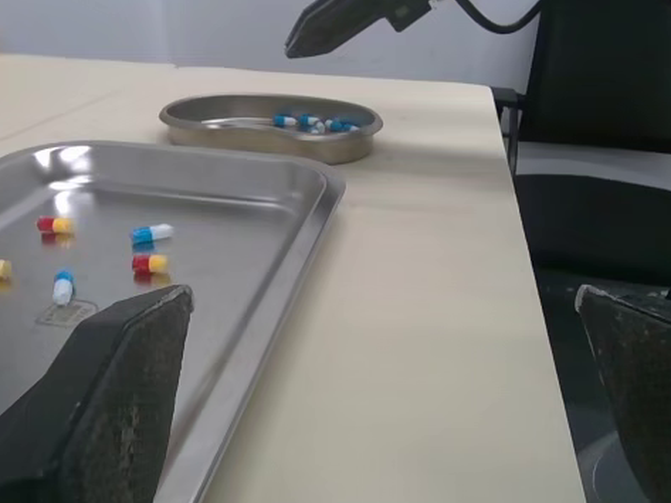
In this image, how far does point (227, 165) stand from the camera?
349mm

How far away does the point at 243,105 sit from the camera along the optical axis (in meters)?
0.51

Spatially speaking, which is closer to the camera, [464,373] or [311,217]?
[464,373]

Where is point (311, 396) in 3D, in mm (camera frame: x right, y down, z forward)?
(-8, 50, 194)

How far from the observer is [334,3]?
36.3cm

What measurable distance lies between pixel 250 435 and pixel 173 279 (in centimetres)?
11.1

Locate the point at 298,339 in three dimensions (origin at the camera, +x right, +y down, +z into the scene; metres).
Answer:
(-0.014, 0.035, 0.222)

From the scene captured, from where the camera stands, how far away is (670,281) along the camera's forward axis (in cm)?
89.1

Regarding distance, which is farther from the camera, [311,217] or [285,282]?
[311,217]

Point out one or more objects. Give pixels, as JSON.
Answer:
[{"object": "black chair", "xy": [634, 121]}]

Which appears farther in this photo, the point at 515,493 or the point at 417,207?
the point at 417,207

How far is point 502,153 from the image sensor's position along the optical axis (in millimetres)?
432

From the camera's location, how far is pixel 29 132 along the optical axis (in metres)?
0.47

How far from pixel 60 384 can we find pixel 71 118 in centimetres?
50.0

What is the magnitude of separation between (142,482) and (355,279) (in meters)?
0.19

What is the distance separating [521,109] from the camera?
1.11 meters

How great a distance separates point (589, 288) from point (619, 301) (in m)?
0.01

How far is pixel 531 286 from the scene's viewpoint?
0.862 ft
